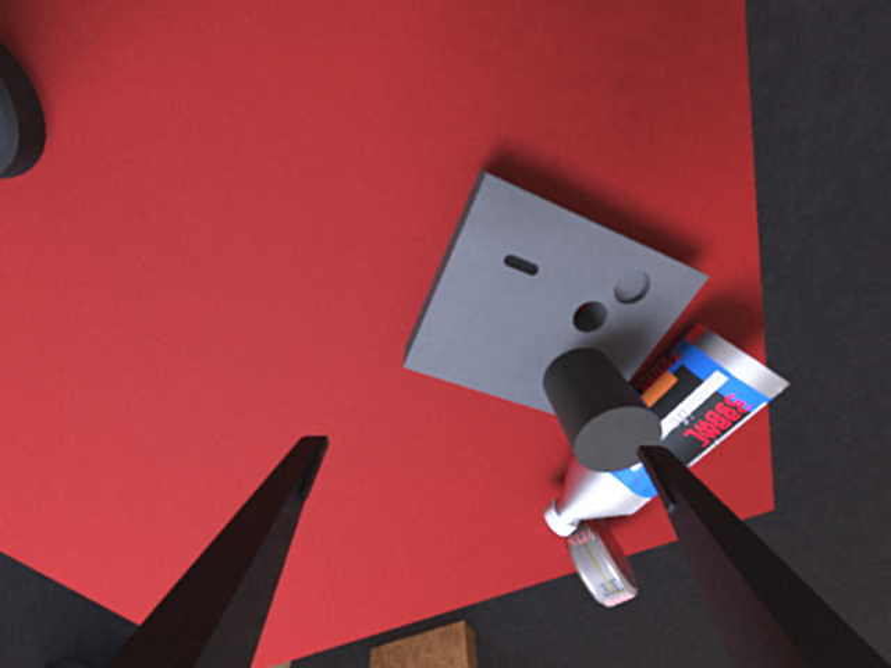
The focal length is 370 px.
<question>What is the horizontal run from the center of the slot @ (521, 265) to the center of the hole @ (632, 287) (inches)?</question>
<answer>3 inches</answer>
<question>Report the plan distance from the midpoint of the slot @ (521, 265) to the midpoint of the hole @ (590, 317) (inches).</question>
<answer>3 inches</answer>
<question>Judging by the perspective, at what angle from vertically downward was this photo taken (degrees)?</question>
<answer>28 deg</answer>
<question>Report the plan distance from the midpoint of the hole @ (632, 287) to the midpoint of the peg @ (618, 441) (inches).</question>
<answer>3 inches</answer>
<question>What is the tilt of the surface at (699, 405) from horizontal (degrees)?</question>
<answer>38 deg</answer>
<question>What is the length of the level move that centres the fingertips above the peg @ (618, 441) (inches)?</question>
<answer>5 inches</answer>
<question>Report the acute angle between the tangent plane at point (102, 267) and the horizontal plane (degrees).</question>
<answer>0 deg</answer>
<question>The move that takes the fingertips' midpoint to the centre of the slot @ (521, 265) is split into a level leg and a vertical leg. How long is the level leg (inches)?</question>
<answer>2 inches</answer>
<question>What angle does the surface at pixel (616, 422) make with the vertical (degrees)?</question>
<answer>90 deg</answer>
